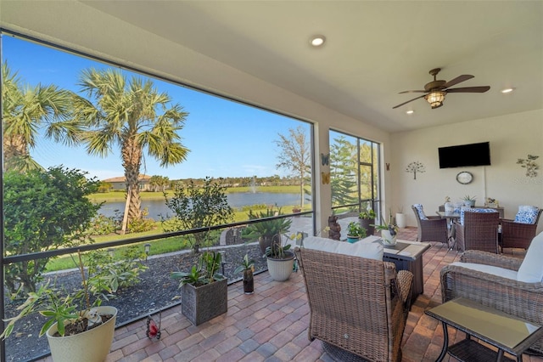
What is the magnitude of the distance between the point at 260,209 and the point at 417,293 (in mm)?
2419

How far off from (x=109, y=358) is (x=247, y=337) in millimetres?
1190

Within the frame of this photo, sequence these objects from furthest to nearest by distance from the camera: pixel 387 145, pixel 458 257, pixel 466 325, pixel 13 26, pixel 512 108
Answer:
pixel 387 145
pixel 512 108
pixel 458 257
pixel 13 26
pixel 466 325

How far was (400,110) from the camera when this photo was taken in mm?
5191

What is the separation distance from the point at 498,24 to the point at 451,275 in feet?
8.61

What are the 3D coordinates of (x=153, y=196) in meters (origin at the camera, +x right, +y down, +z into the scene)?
(-1.36, 0.18, 2.63)

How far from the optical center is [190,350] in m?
2.04

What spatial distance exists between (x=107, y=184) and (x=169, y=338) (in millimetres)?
1624

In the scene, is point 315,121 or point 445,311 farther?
point 315,121

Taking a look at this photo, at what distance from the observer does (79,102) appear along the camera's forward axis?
2.14 metres

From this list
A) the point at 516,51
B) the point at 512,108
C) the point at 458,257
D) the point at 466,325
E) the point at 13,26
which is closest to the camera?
the point at 466,325

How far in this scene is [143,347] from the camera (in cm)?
209

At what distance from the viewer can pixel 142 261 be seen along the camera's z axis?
257 centimetres

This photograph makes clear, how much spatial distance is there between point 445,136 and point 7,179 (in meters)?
8.76

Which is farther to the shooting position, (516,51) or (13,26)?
(516,51)

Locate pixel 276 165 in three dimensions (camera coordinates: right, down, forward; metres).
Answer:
(0.08, -0.28, 4.12)

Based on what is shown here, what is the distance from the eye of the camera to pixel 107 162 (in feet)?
7.56

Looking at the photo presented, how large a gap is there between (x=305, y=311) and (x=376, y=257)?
1400 millimetres

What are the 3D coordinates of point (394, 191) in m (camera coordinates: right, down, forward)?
(4.08, 0.35, 7.62)

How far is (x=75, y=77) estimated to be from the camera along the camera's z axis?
6.99 feet

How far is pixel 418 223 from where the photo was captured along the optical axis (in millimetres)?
5016

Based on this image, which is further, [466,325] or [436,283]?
[436,283]

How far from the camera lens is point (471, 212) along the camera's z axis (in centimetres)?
422
